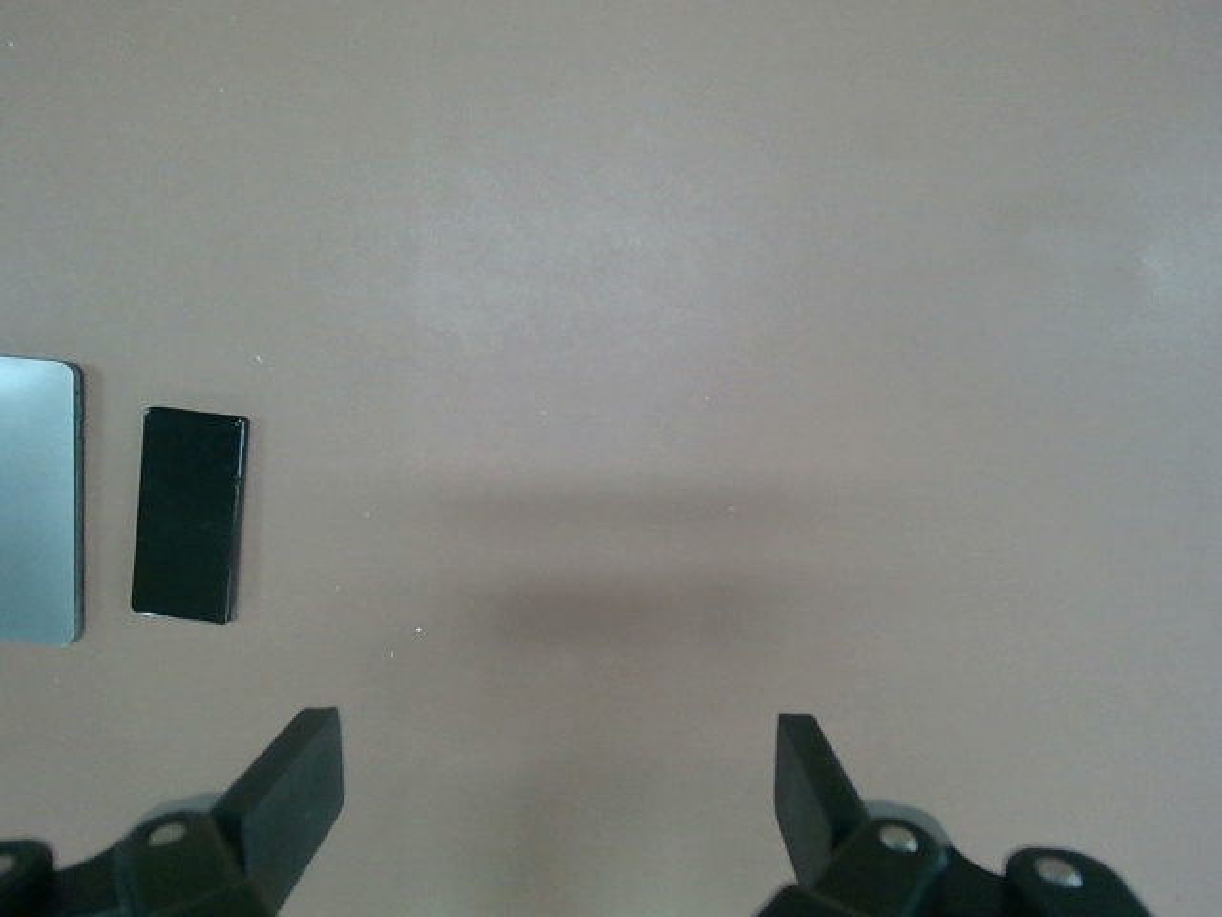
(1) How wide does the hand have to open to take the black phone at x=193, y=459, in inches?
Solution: It measures about 3.0 in.
